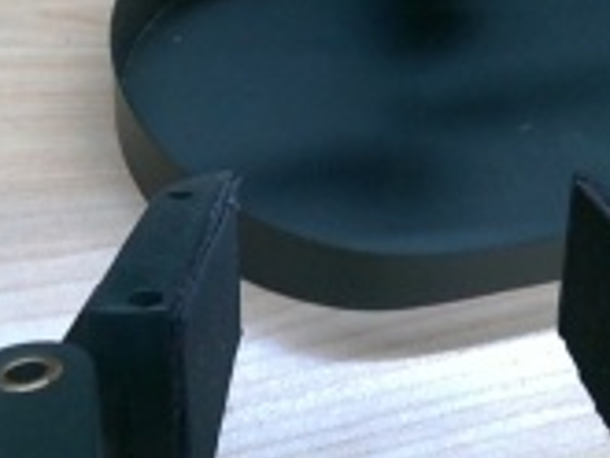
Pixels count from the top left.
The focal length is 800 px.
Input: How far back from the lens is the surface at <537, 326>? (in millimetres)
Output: 227 mm.
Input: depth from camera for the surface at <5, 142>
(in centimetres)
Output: 23.5 cm.
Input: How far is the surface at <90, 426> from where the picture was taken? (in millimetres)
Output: 63 mm.
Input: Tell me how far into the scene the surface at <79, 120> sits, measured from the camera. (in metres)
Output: 0.244 m.
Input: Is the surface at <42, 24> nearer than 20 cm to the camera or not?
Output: No.
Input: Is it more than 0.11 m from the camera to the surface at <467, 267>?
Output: Yes.
